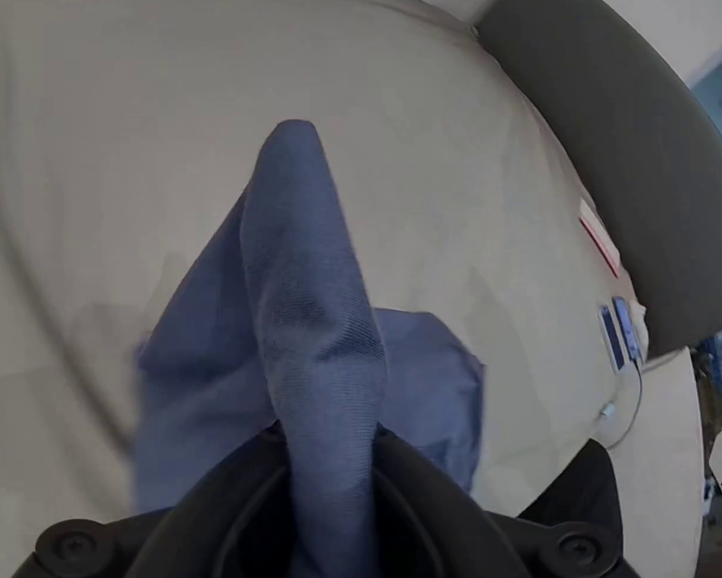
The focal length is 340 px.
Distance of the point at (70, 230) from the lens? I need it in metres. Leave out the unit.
0.195
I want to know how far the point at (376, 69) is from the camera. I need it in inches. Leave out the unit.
20.3
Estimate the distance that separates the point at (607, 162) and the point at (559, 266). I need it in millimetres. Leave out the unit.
597
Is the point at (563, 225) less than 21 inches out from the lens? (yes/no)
No
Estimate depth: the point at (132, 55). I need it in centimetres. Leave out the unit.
27.6
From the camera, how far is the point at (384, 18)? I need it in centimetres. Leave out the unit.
67.9
